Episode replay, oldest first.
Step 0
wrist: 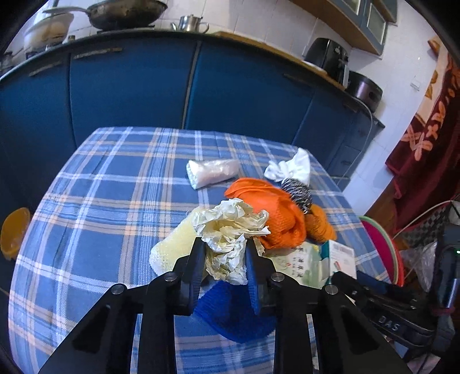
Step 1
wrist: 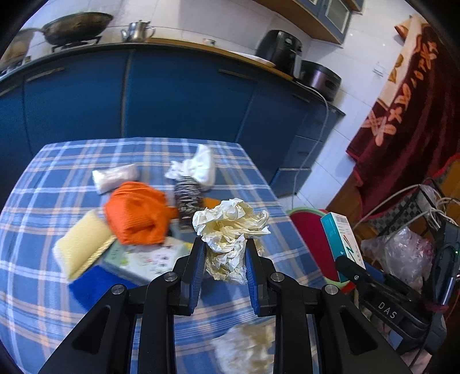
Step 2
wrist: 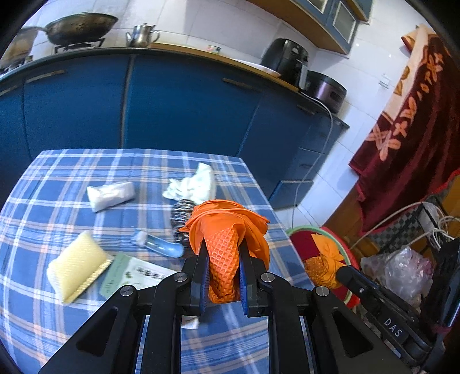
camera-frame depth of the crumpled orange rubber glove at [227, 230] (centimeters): 11.3
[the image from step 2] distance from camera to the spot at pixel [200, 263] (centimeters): 9.2
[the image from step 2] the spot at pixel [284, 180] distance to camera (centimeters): 104.9
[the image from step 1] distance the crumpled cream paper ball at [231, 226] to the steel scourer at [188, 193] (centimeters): 12.3
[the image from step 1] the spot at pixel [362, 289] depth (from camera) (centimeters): 11.1
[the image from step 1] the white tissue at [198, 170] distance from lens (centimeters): 27.9
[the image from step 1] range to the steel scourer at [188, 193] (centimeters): 23.0
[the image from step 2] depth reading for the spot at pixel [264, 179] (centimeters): 95.3
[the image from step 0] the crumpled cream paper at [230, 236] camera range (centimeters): 11.6
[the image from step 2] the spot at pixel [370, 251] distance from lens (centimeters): 78.4
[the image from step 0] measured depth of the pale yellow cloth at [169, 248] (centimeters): 14.4
